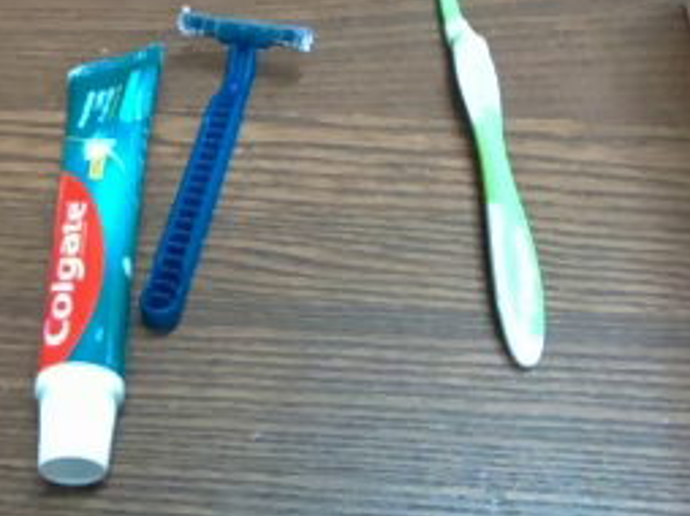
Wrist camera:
### Would the toothpaste tube at pixel x=112, y=85 make it through a 3 cm-wide passage?
yes

### What's the z-distance of the toothpaste tube at pixel x=112, y=85 from the camera?
26.8 cm

